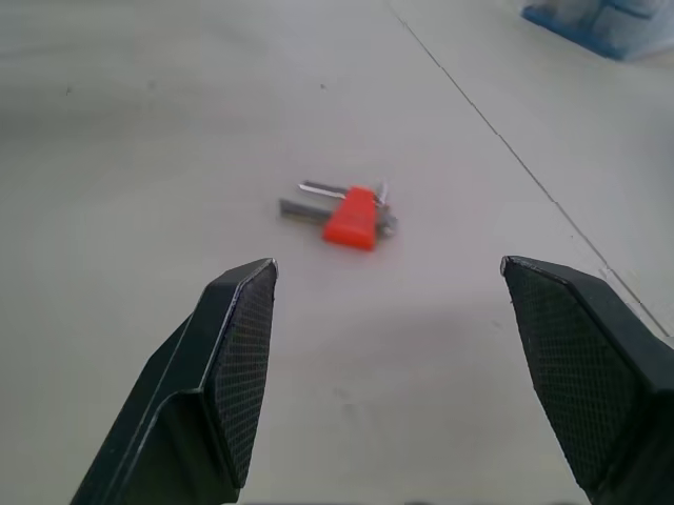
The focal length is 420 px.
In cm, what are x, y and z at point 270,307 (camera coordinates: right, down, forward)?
(-1.4, 1.3, 9.5)

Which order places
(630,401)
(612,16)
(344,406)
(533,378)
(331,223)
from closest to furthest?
(630,401) → (533,378) → (344,406) → (331,223) → (612,16)

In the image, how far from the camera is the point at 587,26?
18.90 inches

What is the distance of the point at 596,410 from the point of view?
6.5cm

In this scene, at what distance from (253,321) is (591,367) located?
0.058m

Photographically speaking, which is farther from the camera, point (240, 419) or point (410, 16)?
point (410, 16)

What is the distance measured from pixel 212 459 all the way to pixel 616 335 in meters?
0.065

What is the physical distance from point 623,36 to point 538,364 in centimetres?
53.0

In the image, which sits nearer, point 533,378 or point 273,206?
point 533,378

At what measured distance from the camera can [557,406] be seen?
0.249 ft

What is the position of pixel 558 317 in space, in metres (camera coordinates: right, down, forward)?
(0.042, 0.012, 0.076)

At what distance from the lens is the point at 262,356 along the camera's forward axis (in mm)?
86

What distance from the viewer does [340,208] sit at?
25.0 cm

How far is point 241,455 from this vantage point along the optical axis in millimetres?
70

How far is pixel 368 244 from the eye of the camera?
0.776 feet

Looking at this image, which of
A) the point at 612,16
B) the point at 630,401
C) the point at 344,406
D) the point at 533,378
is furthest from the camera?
the point at 612,16

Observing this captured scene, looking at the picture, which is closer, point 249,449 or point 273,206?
point 249,449

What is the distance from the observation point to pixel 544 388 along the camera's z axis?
0.081 metres

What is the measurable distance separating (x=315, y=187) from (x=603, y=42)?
1.422ft

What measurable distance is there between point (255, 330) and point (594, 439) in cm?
6.0

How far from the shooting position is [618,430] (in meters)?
0.060

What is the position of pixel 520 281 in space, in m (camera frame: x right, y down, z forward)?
(0.042, 0.007, 0.092)
